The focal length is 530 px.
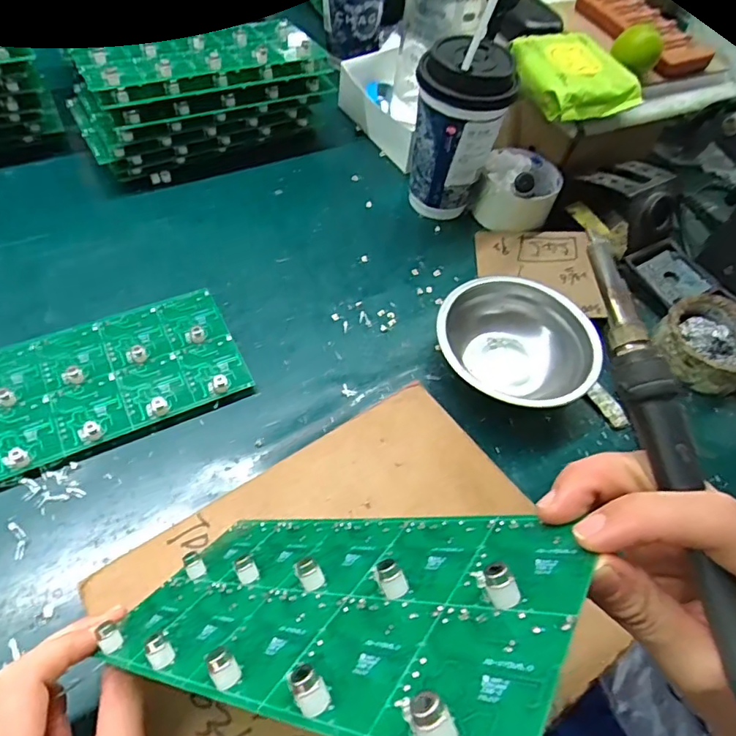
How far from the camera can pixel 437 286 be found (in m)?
0.503

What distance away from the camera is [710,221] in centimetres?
55.7

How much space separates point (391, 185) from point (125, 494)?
42.0 centimetres

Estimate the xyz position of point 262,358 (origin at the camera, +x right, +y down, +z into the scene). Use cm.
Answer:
(-8.7, -0.8, 43.5)

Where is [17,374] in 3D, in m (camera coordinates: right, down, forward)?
(-0.258, 0.005, 0.389)

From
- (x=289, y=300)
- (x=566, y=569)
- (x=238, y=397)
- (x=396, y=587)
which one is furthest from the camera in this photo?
(x=289, y=300)

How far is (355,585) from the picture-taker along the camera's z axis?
8.47 inches

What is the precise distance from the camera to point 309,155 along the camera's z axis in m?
0.617

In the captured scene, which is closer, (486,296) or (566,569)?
(566,569)

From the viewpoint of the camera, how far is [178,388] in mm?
397

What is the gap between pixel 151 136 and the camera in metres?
0.510

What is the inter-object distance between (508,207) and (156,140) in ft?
1.177

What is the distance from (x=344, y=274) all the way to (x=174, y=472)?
23.6 cm

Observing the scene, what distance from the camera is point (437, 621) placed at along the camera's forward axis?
0.175m

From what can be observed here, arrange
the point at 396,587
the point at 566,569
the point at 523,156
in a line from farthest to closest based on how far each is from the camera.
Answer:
the point at 523,156 > the point at 396,587 > the point at 566,569

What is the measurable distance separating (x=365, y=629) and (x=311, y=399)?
241 millimetres

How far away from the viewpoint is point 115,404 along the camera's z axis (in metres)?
0.384

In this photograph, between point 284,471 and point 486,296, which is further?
point 486,296

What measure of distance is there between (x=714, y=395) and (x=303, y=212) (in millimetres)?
420

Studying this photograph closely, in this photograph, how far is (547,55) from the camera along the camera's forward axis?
51.8 centimetres

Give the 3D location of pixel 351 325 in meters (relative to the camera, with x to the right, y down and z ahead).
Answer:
(-0.014, -0.038, 0.463)

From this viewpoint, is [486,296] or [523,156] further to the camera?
[523,156]

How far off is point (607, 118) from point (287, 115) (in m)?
0.334
